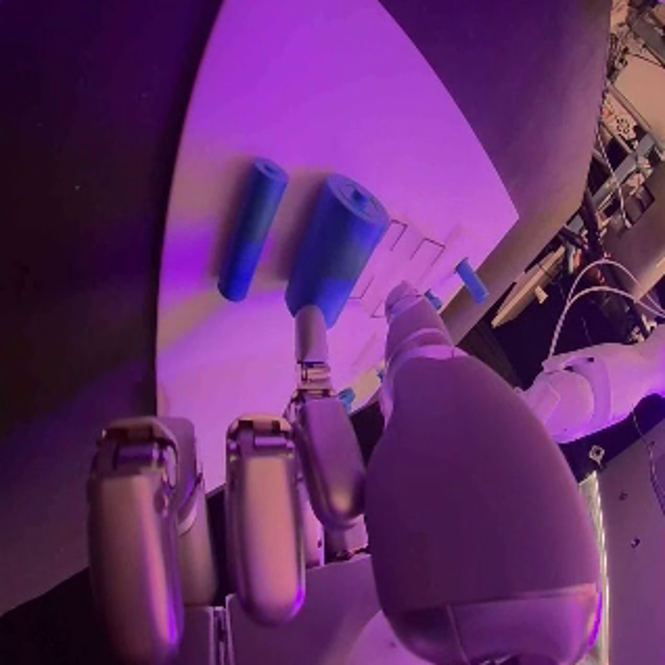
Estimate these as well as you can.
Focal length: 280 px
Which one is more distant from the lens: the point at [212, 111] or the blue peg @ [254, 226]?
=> the blue peg @ [254, 226]
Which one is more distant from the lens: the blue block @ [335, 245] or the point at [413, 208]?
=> the point at [413, 208]
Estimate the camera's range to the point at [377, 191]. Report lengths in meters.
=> about 0.151 m
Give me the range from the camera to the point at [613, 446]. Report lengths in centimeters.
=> about 198.7 cm
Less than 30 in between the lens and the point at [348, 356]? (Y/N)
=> Y
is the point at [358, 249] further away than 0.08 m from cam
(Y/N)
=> Y
